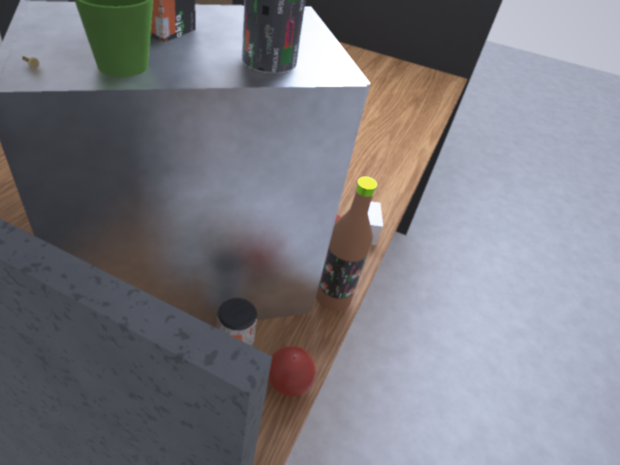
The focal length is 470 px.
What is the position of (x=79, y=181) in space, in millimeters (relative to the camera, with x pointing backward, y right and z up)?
(-585, -299, 66)

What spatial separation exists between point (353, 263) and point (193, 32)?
1.534 feet

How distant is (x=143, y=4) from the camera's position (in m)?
0.495

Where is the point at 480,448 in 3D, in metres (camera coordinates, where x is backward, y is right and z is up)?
(-1.705, 0.599, -0.763)

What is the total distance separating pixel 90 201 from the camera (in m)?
0.610

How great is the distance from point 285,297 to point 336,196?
0.825ft

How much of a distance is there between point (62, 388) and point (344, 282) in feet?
2.100

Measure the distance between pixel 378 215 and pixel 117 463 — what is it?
83.7cm

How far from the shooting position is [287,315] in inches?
36.53

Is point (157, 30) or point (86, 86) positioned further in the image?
point (157, 30)

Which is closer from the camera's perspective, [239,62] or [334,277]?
[239,62]

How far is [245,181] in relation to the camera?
2.174 feet

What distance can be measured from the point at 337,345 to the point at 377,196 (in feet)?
1.611

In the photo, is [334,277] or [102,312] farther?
[334,277]

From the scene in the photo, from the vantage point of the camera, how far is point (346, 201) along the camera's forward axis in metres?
1.221

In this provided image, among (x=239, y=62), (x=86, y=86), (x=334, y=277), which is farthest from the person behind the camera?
(x=334, y=277)

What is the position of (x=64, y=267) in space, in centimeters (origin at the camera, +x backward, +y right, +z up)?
(-21.8, -11.9, -1.7)

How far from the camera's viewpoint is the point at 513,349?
204.6 cm

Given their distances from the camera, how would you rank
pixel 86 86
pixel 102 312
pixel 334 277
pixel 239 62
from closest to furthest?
pixel 102 312 < pixel 86 86 < pixel 239 62 < pixel 334 277

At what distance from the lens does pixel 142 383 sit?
231 millimetres

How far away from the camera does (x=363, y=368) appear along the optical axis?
1858 mm

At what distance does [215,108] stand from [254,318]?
1.174 feet

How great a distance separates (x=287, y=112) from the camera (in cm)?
60.4
